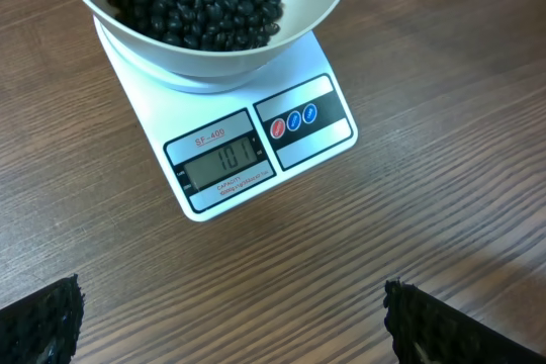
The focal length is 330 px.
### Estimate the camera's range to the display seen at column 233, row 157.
24.2cm

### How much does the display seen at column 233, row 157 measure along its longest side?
5.2cm

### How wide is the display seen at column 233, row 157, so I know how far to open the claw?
2.0cm

